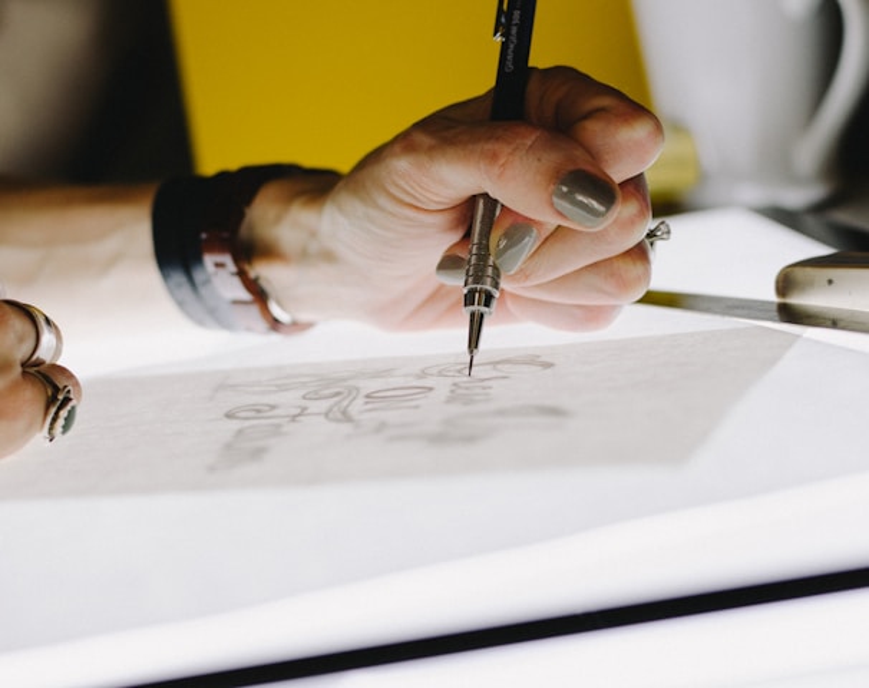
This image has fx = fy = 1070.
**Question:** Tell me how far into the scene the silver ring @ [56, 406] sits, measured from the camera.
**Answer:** The camera is 31 cm from the silver ring @ [56, 406].

